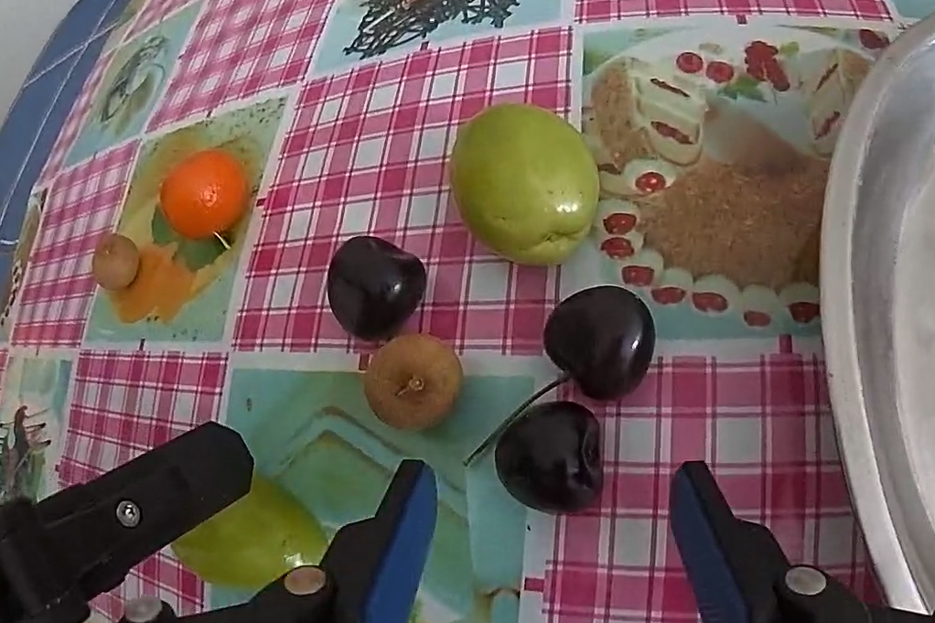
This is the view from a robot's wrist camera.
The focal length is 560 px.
The brown kiwi located at (415, 377) measures 2.4 cm across.
The picture puts the smaller kiwi located at (116, 257) at a depth of 19.4 cm.
